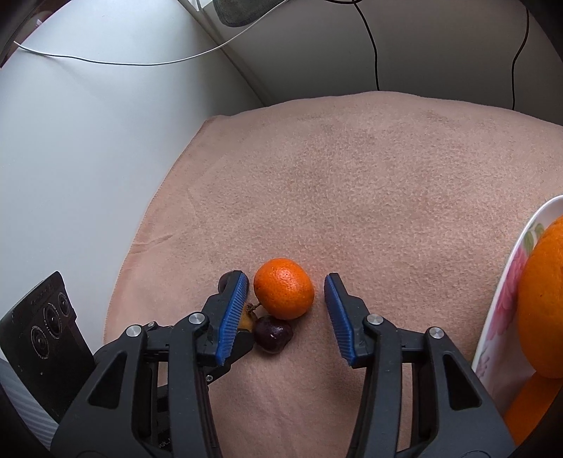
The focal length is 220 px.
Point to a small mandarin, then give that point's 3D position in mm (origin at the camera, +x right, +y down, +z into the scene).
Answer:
[284, 292], at (1, 37, 110)

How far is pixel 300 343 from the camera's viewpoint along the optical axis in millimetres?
117

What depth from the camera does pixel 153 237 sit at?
24.8cm

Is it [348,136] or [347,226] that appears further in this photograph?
[348,136]

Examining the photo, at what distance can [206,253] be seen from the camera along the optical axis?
0.616 ft

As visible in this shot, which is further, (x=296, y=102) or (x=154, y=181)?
(x=154, y=181)

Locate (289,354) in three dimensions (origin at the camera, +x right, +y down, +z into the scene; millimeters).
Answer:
(4, 81, 116)

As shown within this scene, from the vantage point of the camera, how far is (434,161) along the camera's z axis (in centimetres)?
12.2

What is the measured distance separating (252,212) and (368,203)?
0.10 metres

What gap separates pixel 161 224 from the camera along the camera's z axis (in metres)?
0.25

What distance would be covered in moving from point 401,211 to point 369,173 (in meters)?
0.04

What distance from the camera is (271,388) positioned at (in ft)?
0.35

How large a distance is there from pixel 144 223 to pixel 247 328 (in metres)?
0.24

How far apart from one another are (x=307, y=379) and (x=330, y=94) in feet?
1.32

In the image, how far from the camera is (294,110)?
222mm

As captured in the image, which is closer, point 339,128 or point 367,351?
point 367,351

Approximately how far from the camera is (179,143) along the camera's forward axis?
301mm

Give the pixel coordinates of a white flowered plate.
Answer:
[506,282]

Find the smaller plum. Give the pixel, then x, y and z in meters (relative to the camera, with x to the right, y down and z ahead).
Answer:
(273,334), at (-0.005, 0.065, 0.114)

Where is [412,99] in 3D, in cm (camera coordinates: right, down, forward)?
(12.2, -11.5, 15.2)
